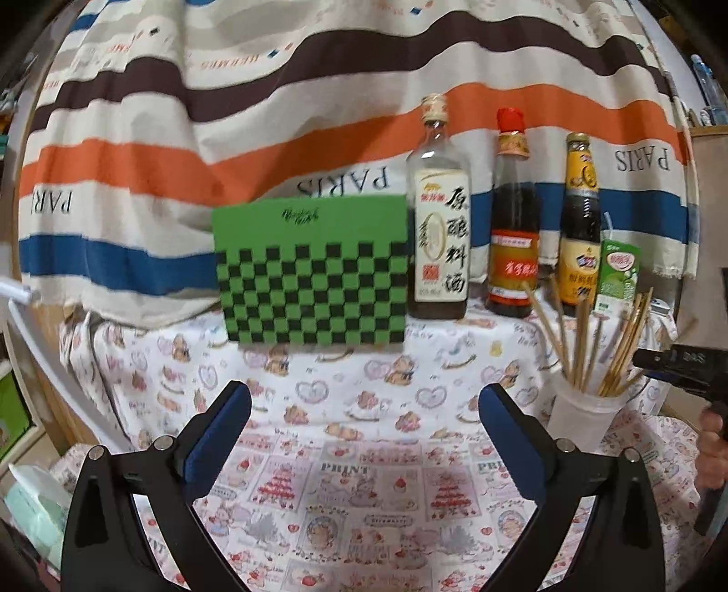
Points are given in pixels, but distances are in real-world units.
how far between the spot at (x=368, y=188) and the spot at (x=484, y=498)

around 0.390 m

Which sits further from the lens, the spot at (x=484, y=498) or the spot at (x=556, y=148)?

the spot at (x=556, y=148)

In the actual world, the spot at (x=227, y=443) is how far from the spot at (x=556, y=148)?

around 0.427 m

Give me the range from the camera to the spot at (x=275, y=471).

around 0.261 m

